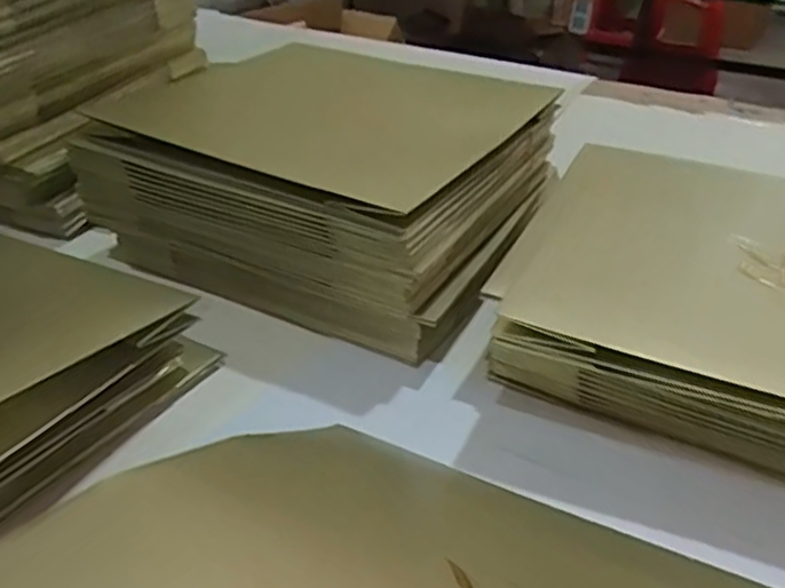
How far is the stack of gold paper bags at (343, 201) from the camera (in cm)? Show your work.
Opposite edges: (68, 146), (527, 223)
Physical span: about 40.8 cm
Span in pixels = sqrt((527 - 68)^2 + (223 - 146)^2) = 465 px
Focal length: about 740 px
Depth = focal length * physical span / span in pixels = 740 * 40.8 / 465 = 64.9 cm
